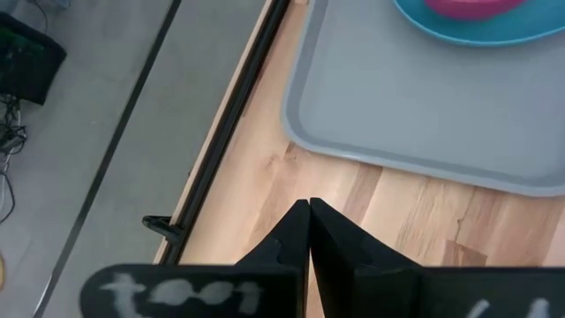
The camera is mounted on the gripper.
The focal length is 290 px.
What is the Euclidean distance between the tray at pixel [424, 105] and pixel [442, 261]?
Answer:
7.2 inches
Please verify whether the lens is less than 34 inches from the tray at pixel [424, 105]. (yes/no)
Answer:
yes
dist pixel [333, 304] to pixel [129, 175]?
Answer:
74.1 inches
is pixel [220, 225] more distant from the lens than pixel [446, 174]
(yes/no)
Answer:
yes
